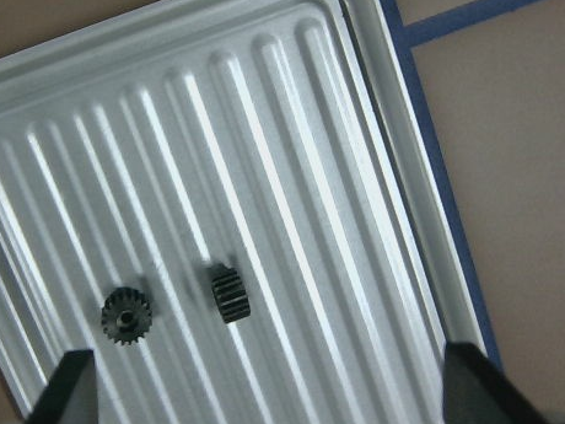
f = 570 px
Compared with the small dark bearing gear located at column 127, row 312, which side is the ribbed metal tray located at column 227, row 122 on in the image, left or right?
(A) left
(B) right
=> (B)
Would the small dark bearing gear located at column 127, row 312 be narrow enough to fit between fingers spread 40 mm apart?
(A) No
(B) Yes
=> (B)
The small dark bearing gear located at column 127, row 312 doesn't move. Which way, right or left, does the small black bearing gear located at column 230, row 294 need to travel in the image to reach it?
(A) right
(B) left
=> (B)
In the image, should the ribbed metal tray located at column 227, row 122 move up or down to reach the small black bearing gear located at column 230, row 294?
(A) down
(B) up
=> (A)
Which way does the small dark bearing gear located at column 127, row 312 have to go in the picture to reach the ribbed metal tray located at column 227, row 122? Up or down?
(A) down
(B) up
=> (B)
